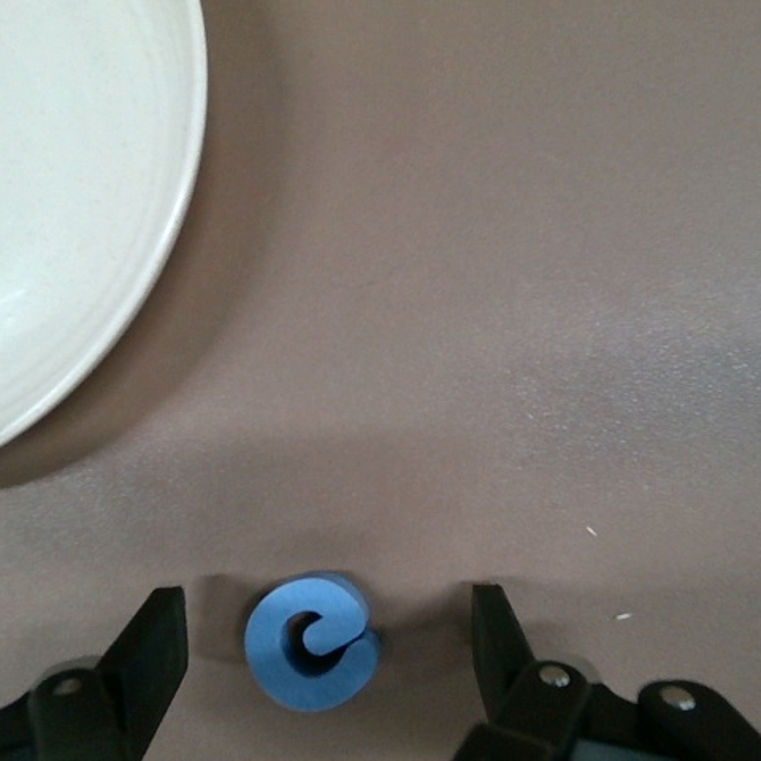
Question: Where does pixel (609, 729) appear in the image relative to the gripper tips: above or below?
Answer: below

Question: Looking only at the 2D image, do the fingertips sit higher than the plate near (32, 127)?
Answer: no

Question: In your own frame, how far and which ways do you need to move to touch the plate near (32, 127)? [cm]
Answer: left by 8.6, up by 13.1, forward by 2.8

